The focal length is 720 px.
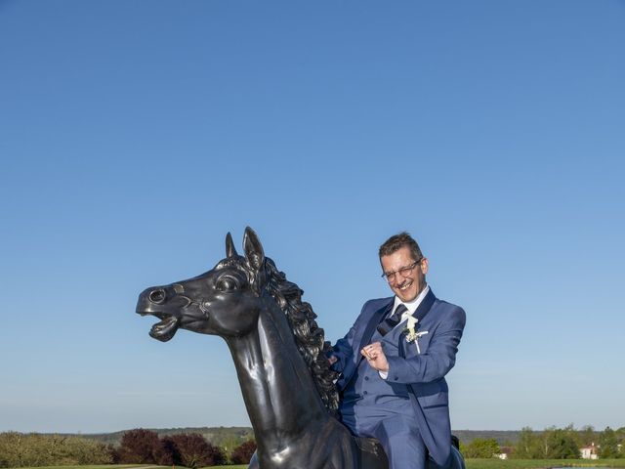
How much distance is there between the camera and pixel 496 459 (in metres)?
32.9

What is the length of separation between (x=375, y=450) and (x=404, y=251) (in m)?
1.45

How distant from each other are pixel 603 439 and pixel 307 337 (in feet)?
141

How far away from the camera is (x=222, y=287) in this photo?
4.41m

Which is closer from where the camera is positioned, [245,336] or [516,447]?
[245,336]

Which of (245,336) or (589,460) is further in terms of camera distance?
(589,460)

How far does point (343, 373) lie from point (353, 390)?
5.5 inches

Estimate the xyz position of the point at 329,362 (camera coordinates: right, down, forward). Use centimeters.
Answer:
(12, 88, 491)

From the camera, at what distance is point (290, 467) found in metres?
4.47

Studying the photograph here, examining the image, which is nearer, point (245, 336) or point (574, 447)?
point (245, 336)

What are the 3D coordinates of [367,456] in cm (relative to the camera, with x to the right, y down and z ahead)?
(37, 147, 476)

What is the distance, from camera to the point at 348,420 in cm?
507

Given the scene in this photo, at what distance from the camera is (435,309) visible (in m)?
5.34

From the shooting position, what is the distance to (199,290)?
14.4ft

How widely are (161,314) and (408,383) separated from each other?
171 centimetres

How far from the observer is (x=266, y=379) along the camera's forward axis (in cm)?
449

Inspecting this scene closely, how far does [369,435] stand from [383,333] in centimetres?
78

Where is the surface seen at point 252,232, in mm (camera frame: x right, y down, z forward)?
(-378, -15, 4523)

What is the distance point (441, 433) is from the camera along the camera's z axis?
4.90 m

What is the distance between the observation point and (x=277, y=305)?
15.2ft

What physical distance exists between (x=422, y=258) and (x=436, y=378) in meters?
1.06
